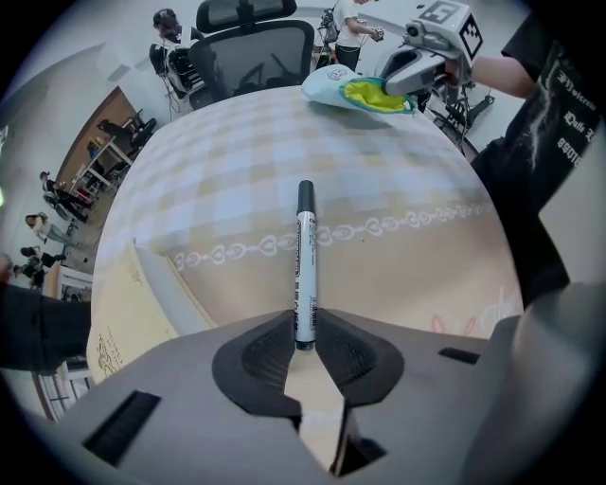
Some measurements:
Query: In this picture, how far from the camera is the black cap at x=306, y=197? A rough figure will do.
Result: 6 in.
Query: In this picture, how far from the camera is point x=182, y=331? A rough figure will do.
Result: 4 in.
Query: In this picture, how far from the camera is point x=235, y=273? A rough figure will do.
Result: 5 in.
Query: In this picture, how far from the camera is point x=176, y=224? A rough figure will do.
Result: 6 in.
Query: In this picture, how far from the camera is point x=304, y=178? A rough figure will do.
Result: 6 in.
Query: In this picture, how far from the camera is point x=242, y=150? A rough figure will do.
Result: 7 in.
